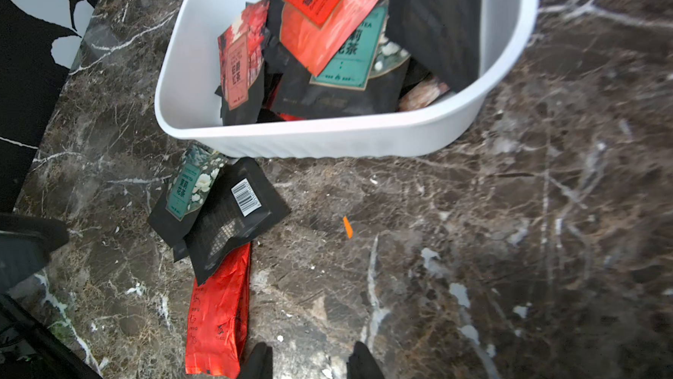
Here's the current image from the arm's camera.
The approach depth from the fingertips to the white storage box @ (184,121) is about 16 cm.
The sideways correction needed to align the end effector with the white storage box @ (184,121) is 10 cm to the left.
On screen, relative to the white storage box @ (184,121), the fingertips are lower.
